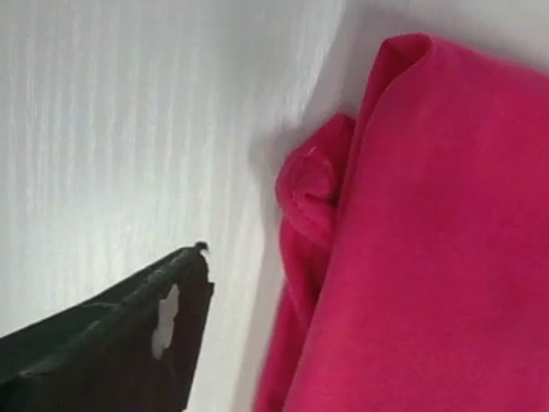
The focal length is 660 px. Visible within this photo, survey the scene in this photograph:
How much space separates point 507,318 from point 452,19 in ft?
0.41

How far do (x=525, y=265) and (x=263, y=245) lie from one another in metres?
0.11

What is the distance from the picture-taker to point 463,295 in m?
0.26

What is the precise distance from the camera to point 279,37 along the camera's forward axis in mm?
213

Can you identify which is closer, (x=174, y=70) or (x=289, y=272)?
(x=174, y=70)

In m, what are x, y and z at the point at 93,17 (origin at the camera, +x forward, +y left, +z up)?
(0.201, 0.052, 0.055)

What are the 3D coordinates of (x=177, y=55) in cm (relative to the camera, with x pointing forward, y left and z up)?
(20.9, 2.9, 4.7)

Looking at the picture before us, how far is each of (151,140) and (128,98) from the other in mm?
15

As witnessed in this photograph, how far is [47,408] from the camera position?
8.9 cm

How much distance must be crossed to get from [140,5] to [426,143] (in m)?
0.10

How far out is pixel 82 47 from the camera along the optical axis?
0.20 m

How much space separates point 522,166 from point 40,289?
0.17m

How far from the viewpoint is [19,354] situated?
0.10 meters

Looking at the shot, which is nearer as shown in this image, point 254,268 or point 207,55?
point 207,55

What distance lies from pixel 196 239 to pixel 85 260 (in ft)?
0.12

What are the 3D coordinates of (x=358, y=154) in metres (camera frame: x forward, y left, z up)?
(0.227, -0.030, 0.018)

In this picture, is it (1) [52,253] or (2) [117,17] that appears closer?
(2) [117,17]

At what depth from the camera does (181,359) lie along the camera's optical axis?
138 mm

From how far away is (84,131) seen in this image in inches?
8.40

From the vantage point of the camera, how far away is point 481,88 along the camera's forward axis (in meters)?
0.22

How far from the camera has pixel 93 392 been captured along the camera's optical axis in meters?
0.10
